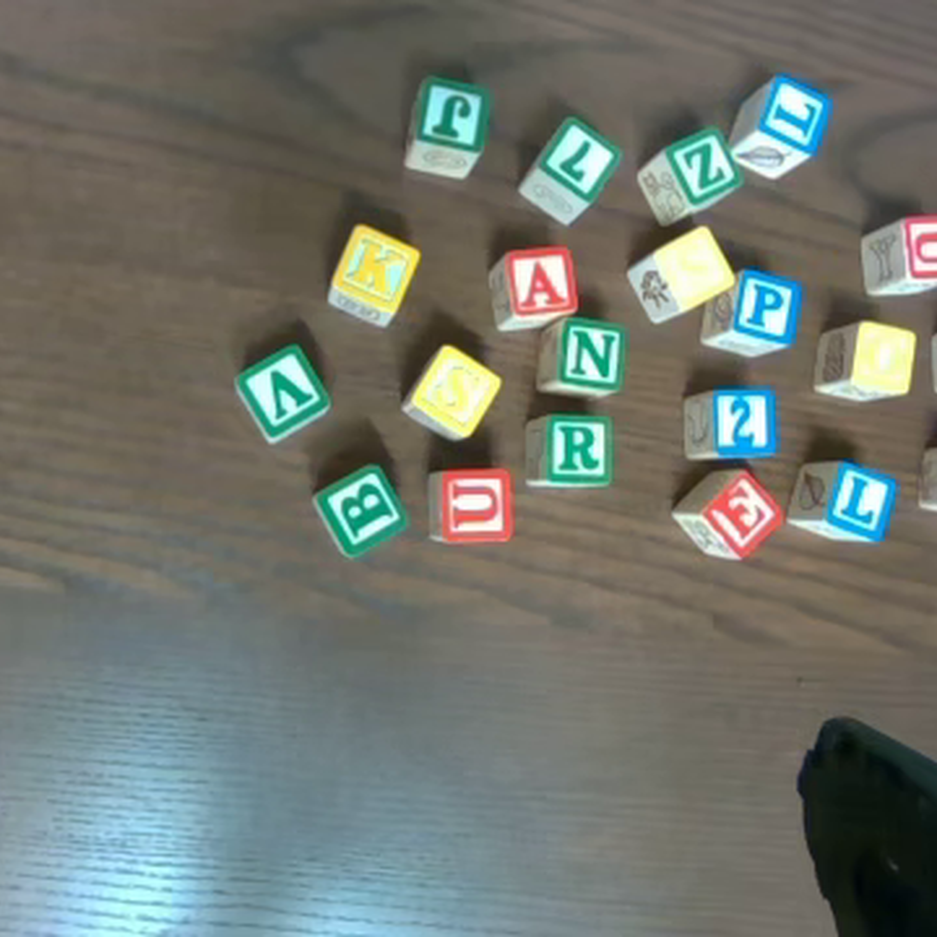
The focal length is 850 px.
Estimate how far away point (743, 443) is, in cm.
37.9
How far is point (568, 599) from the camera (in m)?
0.396
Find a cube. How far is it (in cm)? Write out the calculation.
Pixel: (568, 178)
Edges: (542, 210), (600, 133)
Size in the image = √((600 − 542)² + (210 − 133)²) = 96 px
Physical size ≈ 4.1 cm
Depth = focal length × physical size / size in the image = 850 × 4.1 / 96 = 36.3 cm
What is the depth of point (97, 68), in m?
0.377
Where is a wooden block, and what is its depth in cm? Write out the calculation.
Pixel: (451, 105)
Edges: (439, 173), (458, 84)
Size in the image = √((458 − 439)² + (173 − 84)²) = 91 px
Physical size ≈ 3.8 cm
Depth = focal length × physical size / size in the image = 850 × 3.8 / 91 = 35.5 cm
